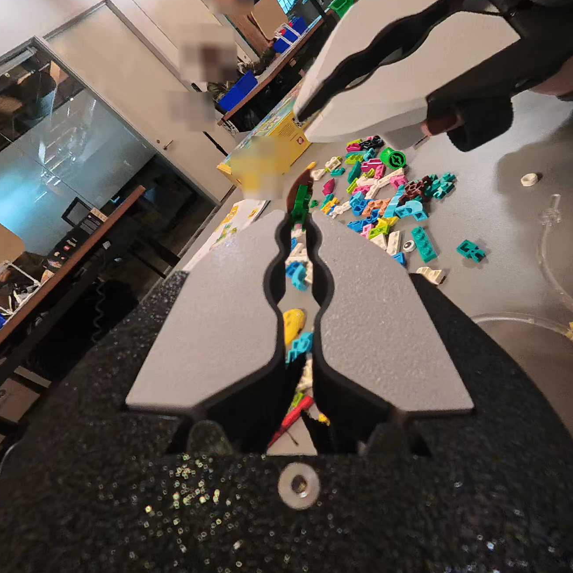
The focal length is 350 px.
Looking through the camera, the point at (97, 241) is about 159 centimeters away.
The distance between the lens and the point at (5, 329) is 138 centimeters.
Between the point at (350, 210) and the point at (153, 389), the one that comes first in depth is the point at (153, 389).
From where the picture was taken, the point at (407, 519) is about 5 centimeters away.
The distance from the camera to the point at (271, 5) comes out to 231 centimeters.
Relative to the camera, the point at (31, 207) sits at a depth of 328 centimeters.
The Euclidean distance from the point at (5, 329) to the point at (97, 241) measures 46 centimeters.
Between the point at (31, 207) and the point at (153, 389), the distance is 406 centimeters.
